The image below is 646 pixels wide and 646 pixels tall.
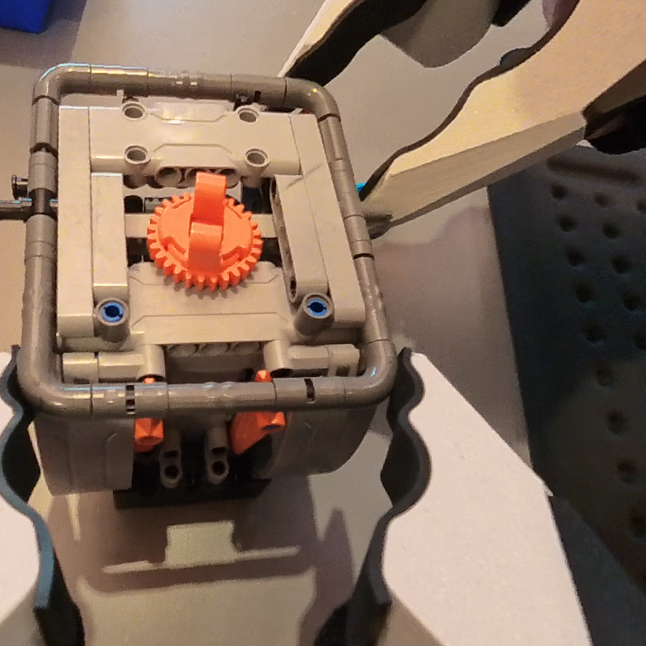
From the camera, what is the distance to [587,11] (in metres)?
0.15

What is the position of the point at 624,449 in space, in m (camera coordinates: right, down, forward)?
(0.118, 0.055, 0.246)

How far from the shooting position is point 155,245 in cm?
13.1

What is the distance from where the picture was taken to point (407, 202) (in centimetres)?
16.4

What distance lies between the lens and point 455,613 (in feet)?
0.22

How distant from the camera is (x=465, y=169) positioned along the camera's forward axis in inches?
6.21

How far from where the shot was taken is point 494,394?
0.27 meters

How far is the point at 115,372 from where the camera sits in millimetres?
116

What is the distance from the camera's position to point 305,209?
14.9cm

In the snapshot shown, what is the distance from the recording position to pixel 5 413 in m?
0.09
